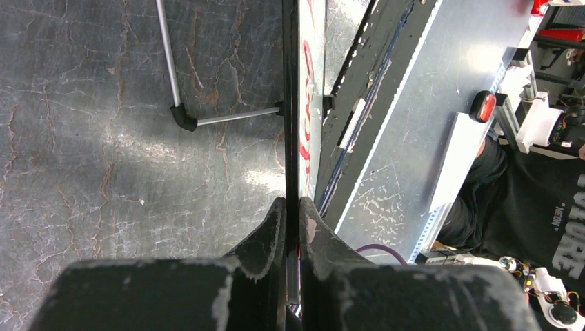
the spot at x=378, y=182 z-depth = 48.6 cm
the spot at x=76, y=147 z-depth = 20.6 cm
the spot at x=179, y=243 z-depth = 28.6 cm
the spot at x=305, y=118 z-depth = 13.1 cm
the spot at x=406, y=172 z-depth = 54.1 cm
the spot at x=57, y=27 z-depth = 17.9 cm
